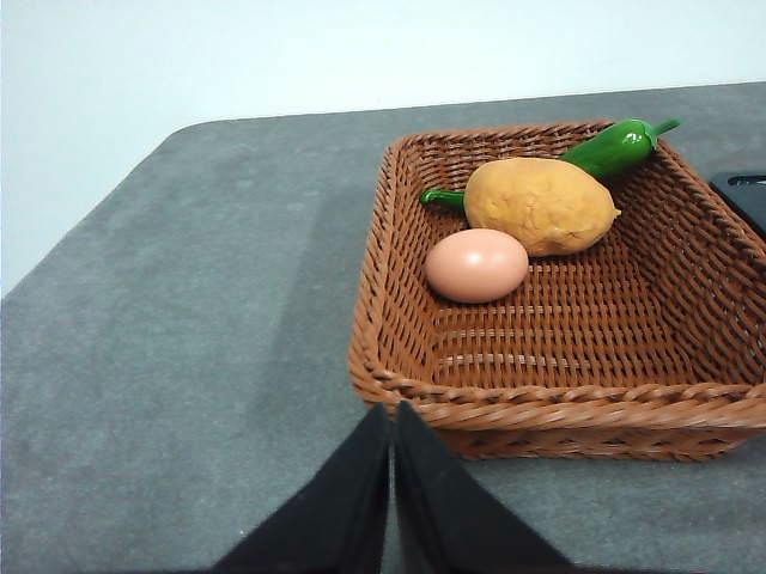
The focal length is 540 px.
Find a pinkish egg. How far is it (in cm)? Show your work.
Location: (475, 263)
Edge pixels: (425, 266), (528, 266)
Span in the image = 528 − 425 = 103 px
True span ≈ 5.9 cm
Depth = focal length × true span ÷ span in the image = 540 × 5.9 ÷ 103 = 30.9 cm
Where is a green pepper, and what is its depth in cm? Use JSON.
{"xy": [608, 148], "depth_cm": 36.7}
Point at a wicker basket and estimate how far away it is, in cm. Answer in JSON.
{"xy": [396, 300], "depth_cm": 27.1}
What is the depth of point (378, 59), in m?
0.660
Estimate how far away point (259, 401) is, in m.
0.287
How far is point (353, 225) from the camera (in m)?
0.439
